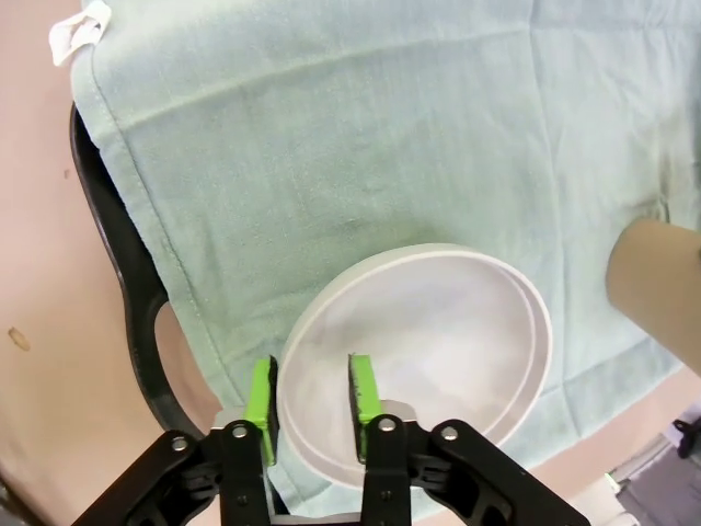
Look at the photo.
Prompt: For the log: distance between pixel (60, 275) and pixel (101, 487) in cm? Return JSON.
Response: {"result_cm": 15.2}

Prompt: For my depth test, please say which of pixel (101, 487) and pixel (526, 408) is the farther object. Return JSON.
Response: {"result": "pixel (101, 487)"}

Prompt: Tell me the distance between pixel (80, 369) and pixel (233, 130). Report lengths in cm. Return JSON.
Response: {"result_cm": 14.9}

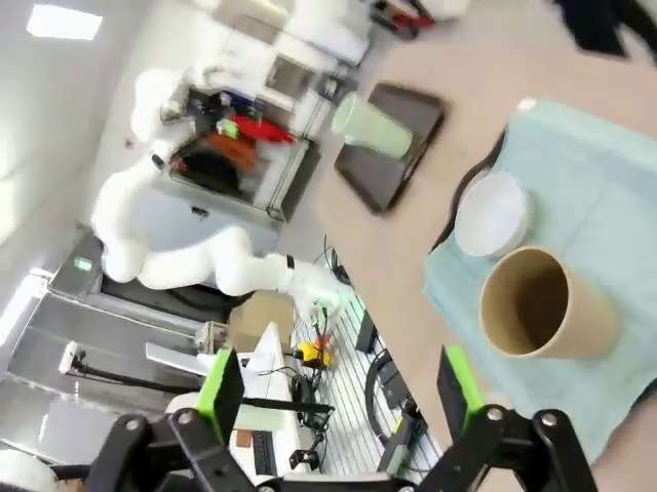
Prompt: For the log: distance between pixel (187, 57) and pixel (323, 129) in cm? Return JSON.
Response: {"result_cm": 187.2}

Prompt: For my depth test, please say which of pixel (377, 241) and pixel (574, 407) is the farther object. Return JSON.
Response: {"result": "pixel (377, 241)"}

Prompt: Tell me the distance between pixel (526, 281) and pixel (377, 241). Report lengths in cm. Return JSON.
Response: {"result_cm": 50.1}

